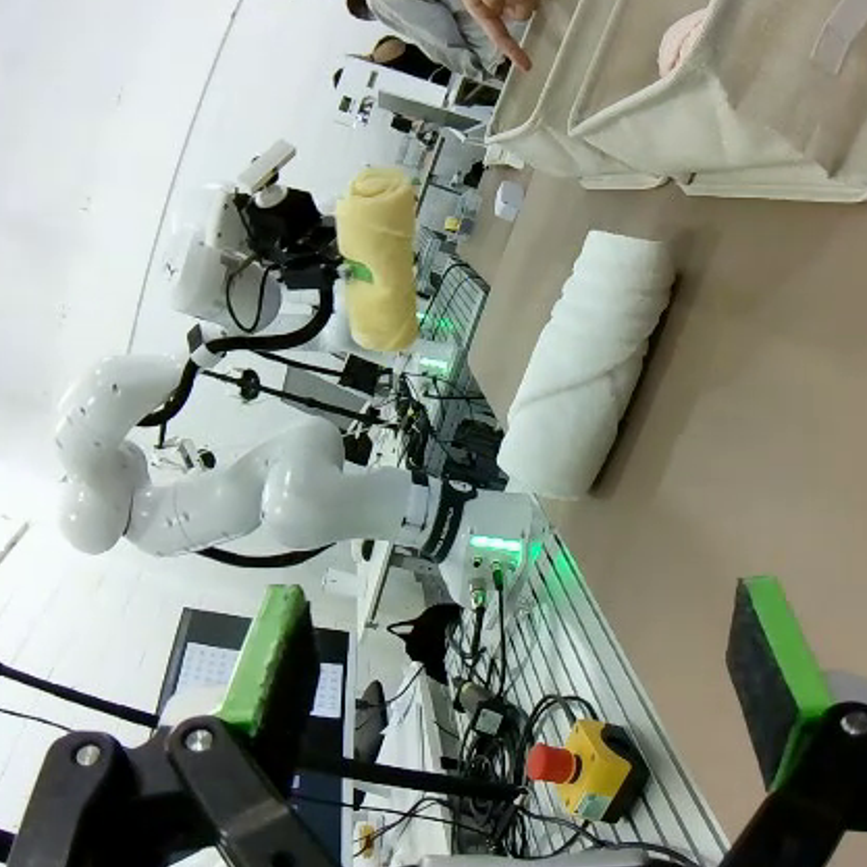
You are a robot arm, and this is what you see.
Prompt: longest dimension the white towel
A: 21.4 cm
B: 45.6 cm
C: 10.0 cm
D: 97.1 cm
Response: A

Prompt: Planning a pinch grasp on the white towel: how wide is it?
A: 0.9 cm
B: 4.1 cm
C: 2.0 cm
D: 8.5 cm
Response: D

